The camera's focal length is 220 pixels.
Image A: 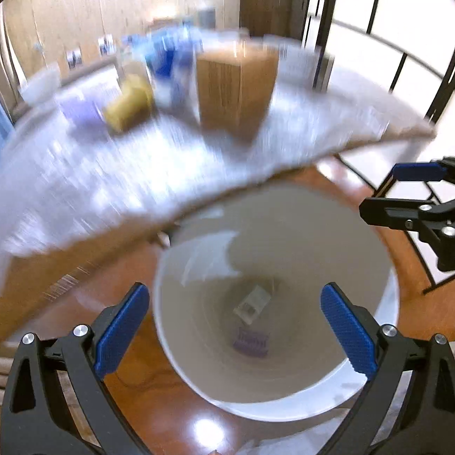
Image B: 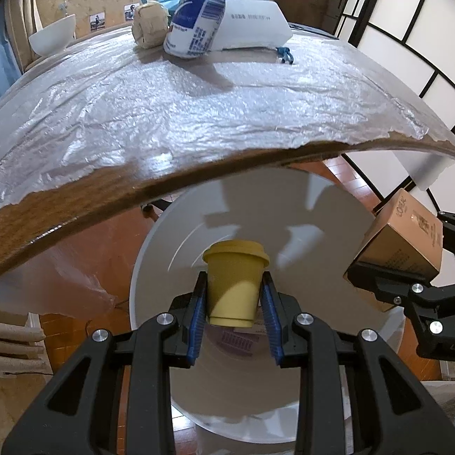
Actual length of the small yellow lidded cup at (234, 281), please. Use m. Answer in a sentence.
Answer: The longest measurement of the small yellow lidded cup at (234, 281) is around 0.043 m.
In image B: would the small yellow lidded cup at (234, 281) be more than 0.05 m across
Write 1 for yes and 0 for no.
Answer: 0
